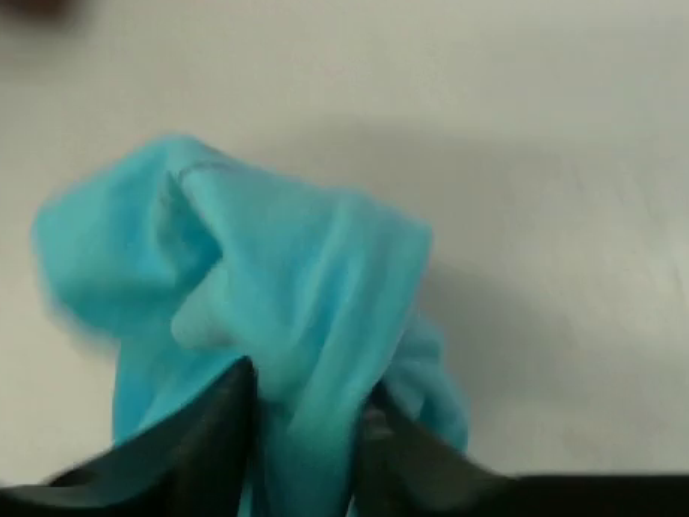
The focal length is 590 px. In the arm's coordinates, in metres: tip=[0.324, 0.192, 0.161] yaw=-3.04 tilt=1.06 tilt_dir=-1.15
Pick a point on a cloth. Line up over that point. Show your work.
Cloth: at (202, 260)
Going straight down, the gripper lands at: (459, 372)
Error right in the picture ≈ -0.033 m
Error up in the picture ≈ 0.033 m
Picture right, in the arm's axes = (cos(yaw), sin(yaw)) = (cos(-3.04), sin(-3.04)) = (-0.995, -0.101)
Picture up, in the arm's axes = (-sin(yaw), cos(yaw)) = (0.101, -0.995)
Move = error right × picture right + error up × picture up = -0.033 × (-0.995, -0.101) + 0.033 × (0.101, -0.995) = (0.036, -0.030) m
Goal = tip + move = (0.324, 0.192) + (0.036, -0.030) = (0.360, 0.162) m
Length of the move = √(0.036² + (-0.030)²) = 0.047 m
Already lined up (within 0.02 m)? 0.047 ≥ 0.02, so no
